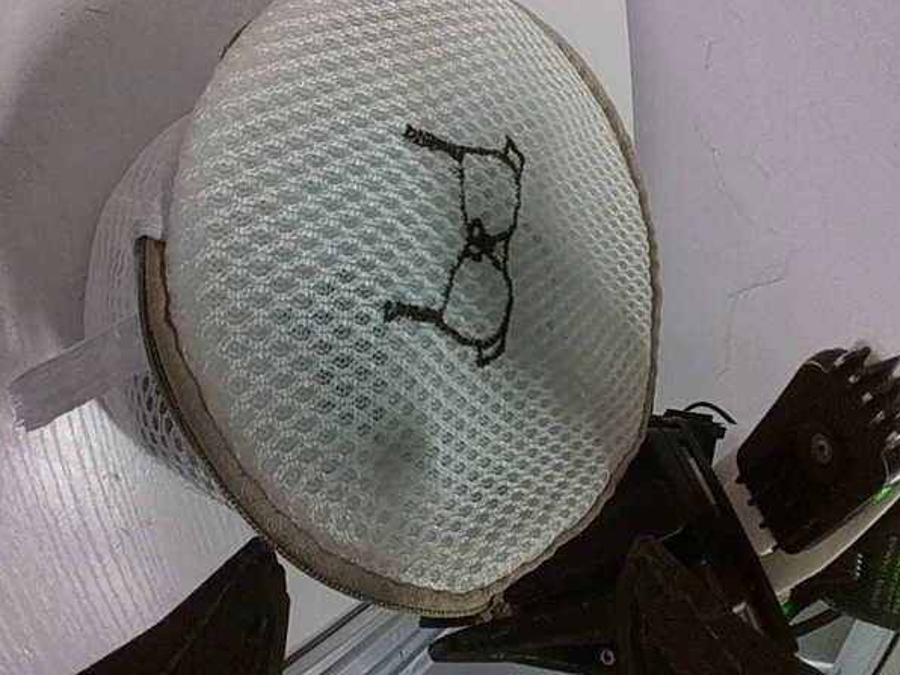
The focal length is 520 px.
What lateral offset separates the laundry bag @ (394,343) from the gripper's fingertips? I need it in centimeters. Positive means right.

-1.1

How far must the jaws travel forward to reach the level of the laundry bag @ (394,343)? I need it in centimeters.

2.1

If I want the jaws centered on the laundry bag @ (394,343) vertically in the wrist view, how far up or down do I go? I need it in centimeters. Use signs: + is down.

-4.0

